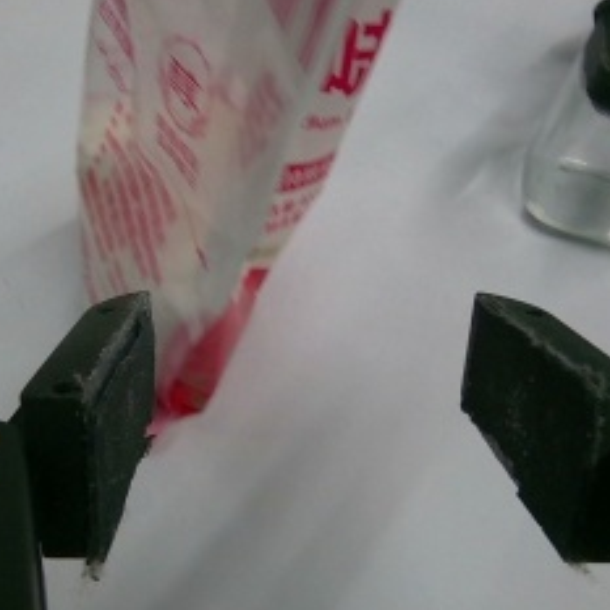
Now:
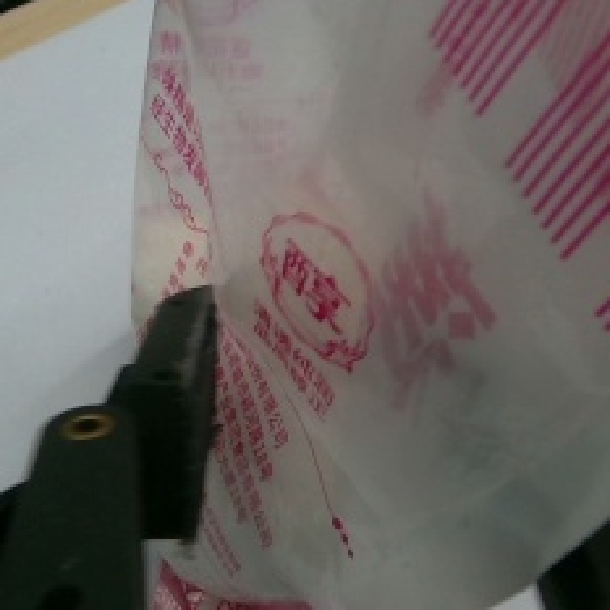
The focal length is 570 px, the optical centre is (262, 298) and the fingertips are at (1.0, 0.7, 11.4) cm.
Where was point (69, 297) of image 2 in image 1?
[24, 191]
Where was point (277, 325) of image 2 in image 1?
[168, 126]
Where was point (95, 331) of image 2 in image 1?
[45, 218]
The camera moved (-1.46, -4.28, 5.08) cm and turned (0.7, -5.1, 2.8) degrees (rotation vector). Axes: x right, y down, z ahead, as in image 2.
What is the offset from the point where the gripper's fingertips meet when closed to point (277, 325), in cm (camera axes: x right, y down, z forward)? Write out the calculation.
Match in image 1: (168, 126)
Lens distortion: small
Without the rotation = (168, 126) rotated by (-0.7, 5.1, -2.8) degrees = (212, 139)
Shift in y = 139 - 325 = -186 px
Pixels from centre = 139 - 298 = -159 px
Depth = (focal length × move down - pixels from centre × move ahead) / shift = (570 × (-4.28) - (-159) × 5.08) / (-186) = (-2439.6 - (-807.72)) / (-186) = -1631.88 / (-186) = 8.8 cm
Right of the camera = (x - centre x) × depth / focal length = (277 - 262) × 8.8 / 570 = 0.2 cm
Down from the camera = (y - centre y) × depth / focal length = (325 - 298) × 8.8 / 570 = 0.4 cm
From the fingertips = (right, down, depth) - fingertips = (0.2, 0.4, 8.8) - (1.0, 0.7, 11.4) = (-0.8, -0.3, -2.6) cm
Would the fingertips close on that exact spot? maybe
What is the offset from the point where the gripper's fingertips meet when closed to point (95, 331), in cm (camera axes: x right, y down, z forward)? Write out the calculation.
Match in image 1: (45, 218)
Lens distortion: small
Without the rotation = (45, 218) rotated by (-0.7, 5.1, -2.8) degrees = (98, 236)
Shift in y = 236 - 331 = -95 px
Pixels from centre = 236 - 298 = -62 px
Depth = (focal length × move down - pixels from centre × move ahead) / shift = (570 × (-4.28) - (-62) × 5.08) / (-95) = (-2439.6 - (-314.96)) / (-95) = -2124.64 / (-95) = 22.4 cm
Right of the camera = (x - centre x) × depth / focal length = (95 - 262) × 22.4 / 570 = -6.6 cm
Down from the camera = (y - centre y) × depth / focal length = (331 - 298) × 22.4 / 570 = 1.3 cm
From the fingertips = (right, down, depth) - fingertips = (-6.6, 1.3, 22.4) - (1.0, 0.7, 11.4) = (-7.6, 0.6, 11.0) cm
Would the fingertips close on that exact spot? no
